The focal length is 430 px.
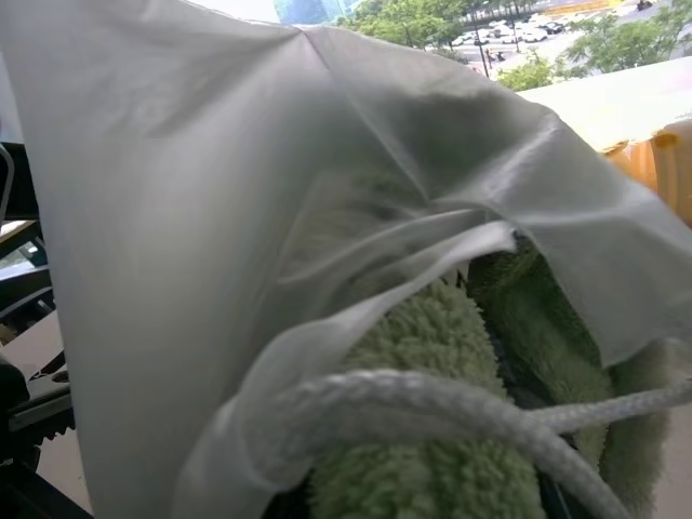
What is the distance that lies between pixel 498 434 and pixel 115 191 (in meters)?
0.110

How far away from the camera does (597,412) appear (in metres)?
0.093

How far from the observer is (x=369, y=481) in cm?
6.5

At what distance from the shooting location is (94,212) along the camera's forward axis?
0.374ft

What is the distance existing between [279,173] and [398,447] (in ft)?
0.248

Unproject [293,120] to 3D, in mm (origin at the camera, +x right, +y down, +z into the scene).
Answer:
(-12, -41, 126)

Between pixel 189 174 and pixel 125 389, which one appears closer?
pixel 125 389

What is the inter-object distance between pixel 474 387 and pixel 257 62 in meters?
0.116

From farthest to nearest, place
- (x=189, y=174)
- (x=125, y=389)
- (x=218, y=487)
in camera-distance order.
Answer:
(x=189, y=174)
(x=125, y=389)
(x=218, y=487)

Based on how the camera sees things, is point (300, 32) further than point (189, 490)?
Yes

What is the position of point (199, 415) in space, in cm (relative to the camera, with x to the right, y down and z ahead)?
(-3.0, 3.5, 9.5)

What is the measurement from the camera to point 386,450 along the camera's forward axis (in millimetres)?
67

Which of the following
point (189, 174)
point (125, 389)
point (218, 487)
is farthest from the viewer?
point (189, 174)

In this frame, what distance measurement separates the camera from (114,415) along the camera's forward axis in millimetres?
92

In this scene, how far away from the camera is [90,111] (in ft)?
0.393

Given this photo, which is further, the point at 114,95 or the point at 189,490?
the point at 114,95

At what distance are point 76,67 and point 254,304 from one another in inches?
3.47

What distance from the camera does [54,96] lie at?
0.117m

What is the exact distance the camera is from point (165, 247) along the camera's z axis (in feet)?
0.378

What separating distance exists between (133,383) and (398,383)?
0.059 meters

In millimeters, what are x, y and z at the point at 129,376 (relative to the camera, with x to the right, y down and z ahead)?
(-45, 25, 92)

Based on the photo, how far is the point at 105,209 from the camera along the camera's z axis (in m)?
0.115

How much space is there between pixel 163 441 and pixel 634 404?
10.5cm
